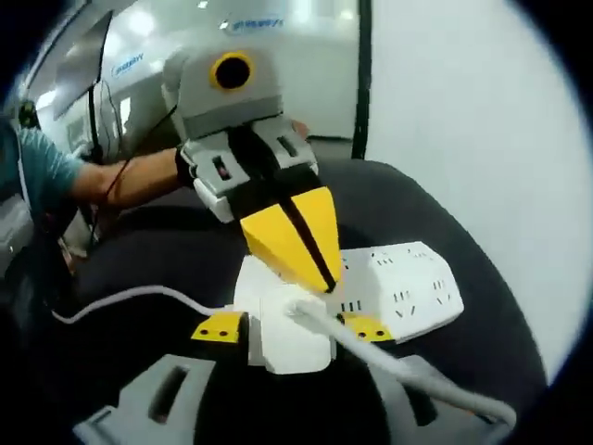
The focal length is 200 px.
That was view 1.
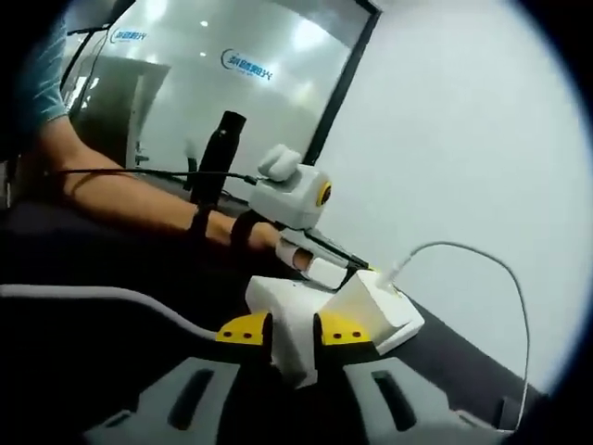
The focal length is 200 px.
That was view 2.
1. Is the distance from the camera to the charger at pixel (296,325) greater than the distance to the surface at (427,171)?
No
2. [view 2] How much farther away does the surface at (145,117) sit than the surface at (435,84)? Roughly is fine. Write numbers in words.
Sixteen centimetres
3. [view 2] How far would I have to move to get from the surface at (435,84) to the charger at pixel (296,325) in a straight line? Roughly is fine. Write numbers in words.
Seventy-one centimetres
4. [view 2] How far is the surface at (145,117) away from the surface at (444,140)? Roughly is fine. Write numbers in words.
One hundred four centimetres
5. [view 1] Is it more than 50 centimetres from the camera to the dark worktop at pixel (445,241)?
No
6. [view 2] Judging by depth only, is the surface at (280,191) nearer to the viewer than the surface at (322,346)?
No
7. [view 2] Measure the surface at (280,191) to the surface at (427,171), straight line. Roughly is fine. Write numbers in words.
Forty-two centimetres
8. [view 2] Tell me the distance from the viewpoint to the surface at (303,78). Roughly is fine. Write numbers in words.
Seventy-three centimetres
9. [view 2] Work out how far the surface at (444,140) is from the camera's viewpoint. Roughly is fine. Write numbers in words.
Thirty-six centimetres
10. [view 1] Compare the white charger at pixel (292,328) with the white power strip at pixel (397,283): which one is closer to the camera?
The white charger
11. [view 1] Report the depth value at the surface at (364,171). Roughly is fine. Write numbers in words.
Forty-nine centimetres
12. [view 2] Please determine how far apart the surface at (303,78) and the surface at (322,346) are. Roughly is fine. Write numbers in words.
Ninety-seven centimetres
